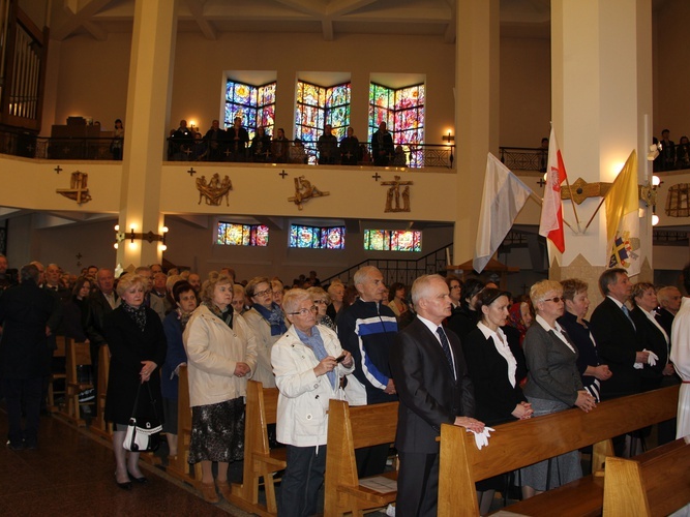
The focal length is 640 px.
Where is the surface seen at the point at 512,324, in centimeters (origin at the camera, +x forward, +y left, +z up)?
(643, -168, -66)

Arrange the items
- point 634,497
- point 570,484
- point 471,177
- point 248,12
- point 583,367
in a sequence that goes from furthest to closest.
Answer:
point 248,12 > point 471,177 > point 583,367 > point 570,484 > point 634,497

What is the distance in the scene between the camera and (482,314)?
3.80 metres

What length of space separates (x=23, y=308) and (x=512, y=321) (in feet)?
15.1

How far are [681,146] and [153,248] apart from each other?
428 inches

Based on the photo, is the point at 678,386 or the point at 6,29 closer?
the point at 678,386

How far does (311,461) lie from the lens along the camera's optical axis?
12.4 feet

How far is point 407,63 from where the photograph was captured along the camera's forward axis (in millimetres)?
18234

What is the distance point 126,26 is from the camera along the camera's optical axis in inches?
704

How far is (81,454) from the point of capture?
542 cm

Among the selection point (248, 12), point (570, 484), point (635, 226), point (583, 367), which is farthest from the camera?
point (248, 12)

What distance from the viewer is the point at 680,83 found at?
15.9 meters

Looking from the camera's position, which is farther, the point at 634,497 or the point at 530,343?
the point at 530,343

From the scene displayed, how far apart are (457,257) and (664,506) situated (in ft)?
34.4

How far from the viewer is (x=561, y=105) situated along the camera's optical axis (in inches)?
299

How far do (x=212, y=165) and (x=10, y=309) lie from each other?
8459mm

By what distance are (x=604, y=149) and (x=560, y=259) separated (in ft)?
4.35

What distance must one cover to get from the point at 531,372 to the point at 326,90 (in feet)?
54.4

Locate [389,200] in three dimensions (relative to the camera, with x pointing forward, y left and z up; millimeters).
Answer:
(13448, -935, 1231)

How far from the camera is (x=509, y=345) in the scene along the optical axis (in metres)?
4.21

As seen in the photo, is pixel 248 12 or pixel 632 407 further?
pixel 248 12

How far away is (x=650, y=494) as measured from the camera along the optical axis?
2.49 m

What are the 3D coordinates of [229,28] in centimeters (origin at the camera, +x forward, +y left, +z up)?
(1816, 332, 658)
